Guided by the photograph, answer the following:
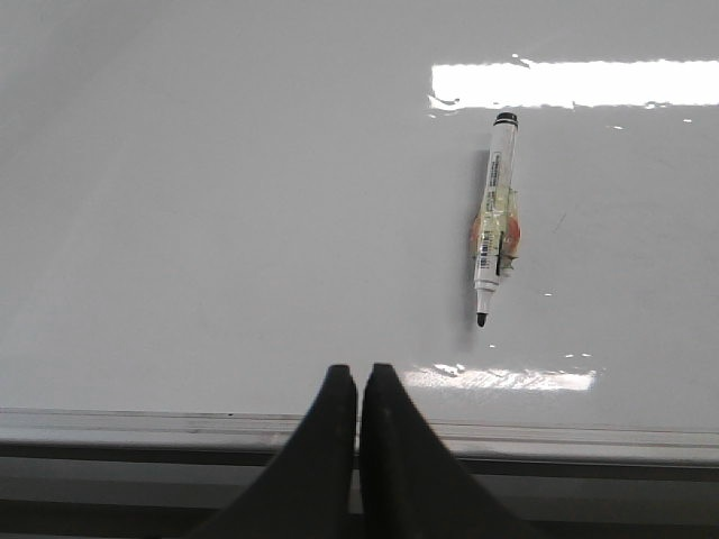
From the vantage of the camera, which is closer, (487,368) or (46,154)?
(487,368)

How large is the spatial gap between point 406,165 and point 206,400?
19.5cm

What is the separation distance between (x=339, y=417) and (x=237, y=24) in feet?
1.254

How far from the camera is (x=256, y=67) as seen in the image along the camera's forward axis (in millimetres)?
398

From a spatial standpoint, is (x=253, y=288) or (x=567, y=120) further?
(x=567, y=120)

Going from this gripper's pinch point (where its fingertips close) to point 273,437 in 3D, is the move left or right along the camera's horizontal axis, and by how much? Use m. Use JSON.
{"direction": "left", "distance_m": 0.050}

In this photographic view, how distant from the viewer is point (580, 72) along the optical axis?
0.392 meters

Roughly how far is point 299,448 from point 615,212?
1.097 ft

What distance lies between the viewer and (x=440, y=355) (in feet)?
1.105

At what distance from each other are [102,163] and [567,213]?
31.2cm

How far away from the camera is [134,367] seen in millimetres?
337

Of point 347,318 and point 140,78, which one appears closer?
point 347,318

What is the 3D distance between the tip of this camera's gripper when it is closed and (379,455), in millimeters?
34

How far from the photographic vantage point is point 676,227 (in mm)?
359

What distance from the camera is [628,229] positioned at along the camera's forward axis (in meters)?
0.359

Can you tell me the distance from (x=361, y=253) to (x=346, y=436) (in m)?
0.272

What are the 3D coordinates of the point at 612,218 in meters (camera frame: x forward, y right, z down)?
(0.361, 0.163, -0.019)

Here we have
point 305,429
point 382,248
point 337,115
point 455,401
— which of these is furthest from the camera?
point 337,115

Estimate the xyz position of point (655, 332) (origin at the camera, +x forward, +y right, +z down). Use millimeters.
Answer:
(340, 179, 52)

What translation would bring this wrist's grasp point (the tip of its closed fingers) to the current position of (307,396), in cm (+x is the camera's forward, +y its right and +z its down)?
(21.4, -3.1, 5.6)

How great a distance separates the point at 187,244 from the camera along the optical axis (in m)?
0.360

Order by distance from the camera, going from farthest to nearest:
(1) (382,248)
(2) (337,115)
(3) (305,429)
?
(2) (337,115) > (1) (382,248) > (3) (305,429)

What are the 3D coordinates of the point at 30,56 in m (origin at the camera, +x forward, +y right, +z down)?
(0.405, -0.239, -0.138)

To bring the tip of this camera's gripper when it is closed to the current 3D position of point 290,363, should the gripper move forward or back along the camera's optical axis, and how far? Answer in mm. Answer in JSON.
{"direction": "forward", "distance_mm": 220}

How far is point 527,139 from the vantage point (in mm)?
378

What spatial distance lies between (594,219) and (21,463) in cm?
37.9

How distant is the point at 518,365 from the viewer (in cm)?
33.5
